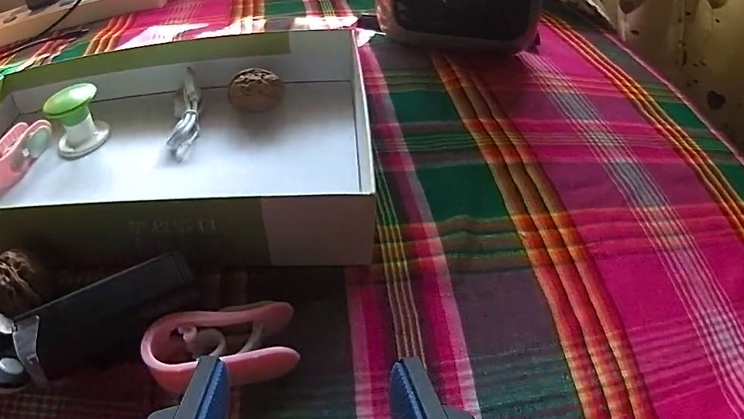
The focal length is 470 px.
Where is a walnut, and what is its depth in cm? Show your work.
Position in the image: (257, 89)
Opposite edges: (228, 90), (283, 90)
Span in pixels = 283 - 228 = 55 px
Real span ≈ 2.9 cm
Distance from the camera = focal length × real span / span in pixels = 470 × 2.9 / 55 = 24.8 cm
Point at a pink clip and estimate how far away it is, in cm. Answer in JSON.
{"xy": [225, 339], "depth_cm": 14.7}
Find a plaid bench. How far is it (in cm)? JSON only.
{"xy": [578, 235], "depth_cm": 18.1}
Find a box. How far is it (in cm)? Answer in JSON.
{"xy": [125, 231], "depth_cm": 16.6}
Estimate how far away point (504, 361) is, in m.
0.15
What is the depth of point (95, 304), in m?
0.14
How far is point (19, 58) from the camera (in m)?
0.39
